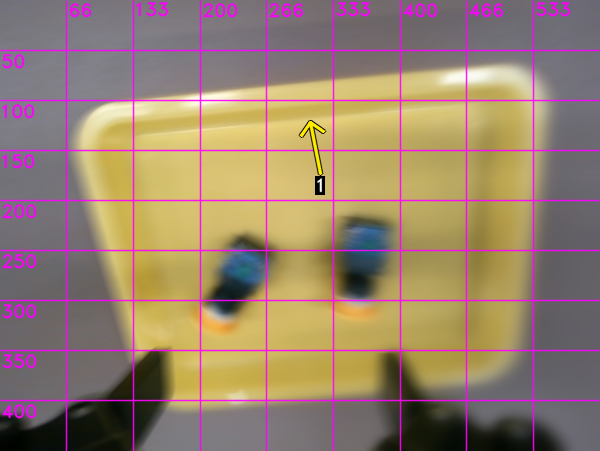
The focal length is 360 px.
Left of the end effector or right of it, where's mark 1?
right

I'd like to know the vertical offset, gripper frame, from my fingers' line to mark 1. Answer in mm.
up 125 millimeters

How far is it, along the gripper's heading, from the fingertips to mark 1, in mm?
about 129 millimeters

